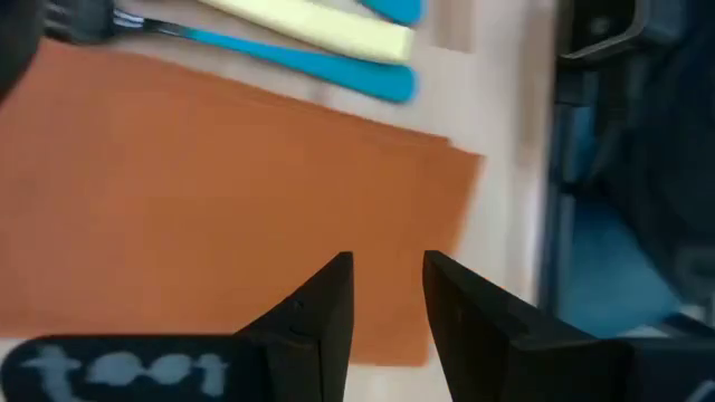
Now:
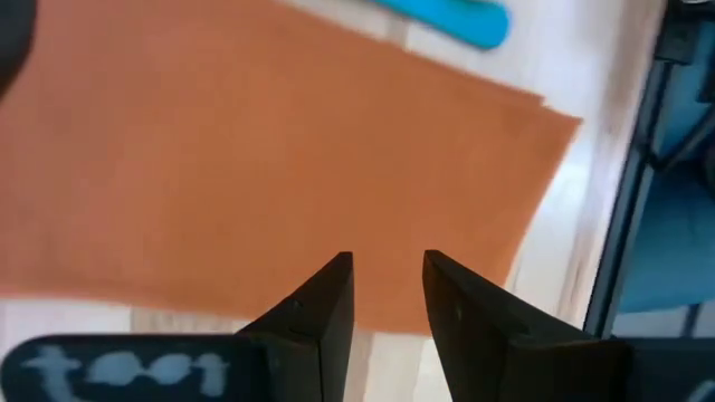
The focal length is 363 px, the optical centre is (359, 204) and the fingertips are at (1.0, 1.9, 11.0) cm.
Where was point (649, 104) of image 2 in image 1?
[557, 141]
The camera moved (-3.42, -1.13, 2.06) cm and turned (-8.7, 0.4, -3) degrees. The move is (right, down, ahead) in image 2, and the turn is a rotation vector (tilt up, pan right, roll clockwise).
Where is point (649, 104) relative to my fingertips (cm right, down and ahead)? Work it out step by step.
Match in image 1: (557, 141)
Lens distortion: small
Without the rotation = (557, 141) rotated by (8.7, -0.4, 3) degrees = (566, 94)
Disparity in x = 566 - 649 = -83 px
Pixels from centre = 566 - 359 = 207 px
Depth = (focal length * move right - pixels from centre * move ahead) / disparity = (363 * (-3.42) - 207 * 2.06) / (-83) = (-1241.46 - 426.42) / (-83) = -1667.88 / (-83) = 20.1 cm
Right of the camera ~ 16.3 cm
Down from the camera ~ -5.6 cm
Offset = (right, down, depth) - fingertips = (16.3, -5.6, 20.1) - (1.0, 1.9, 11.0) = (15.3, -7.5, 9.1) cm
Between the fingers? no
